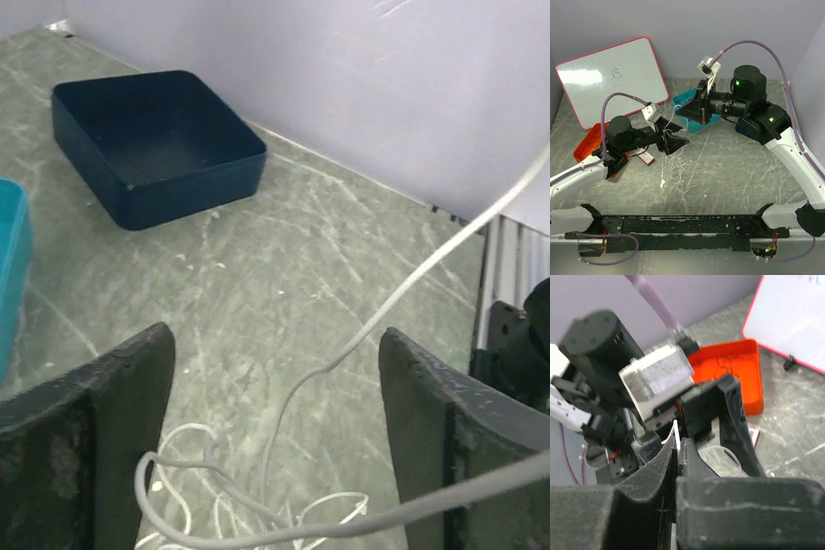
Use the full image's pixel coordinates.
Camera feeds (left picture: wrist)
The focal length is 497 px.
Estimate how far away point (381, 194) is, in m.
0.679
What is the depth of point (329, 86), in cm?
68.8
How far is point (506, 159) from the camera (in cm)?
67.4
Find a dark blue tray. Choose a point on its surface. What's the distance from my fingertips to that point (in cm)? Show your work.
Where the fingertips would meet: at (275, 336), depth ~ 14.9 cm
Dark blue tray: at (177, 194), depth ~ 50.9 cm
Forward = object depth - fingertip depth = 50.9 - 14.9 = 36.0 cm
Right of the fingertips ~ -11.5 cm
Down from the fingertips ~ -10.3 cm
Total distance = sqrt(forward**2 + right**2 + down**2) = sqrt(36.0**2 + (-11.5)**2 + (-10.3)**2) = 39.2 cm
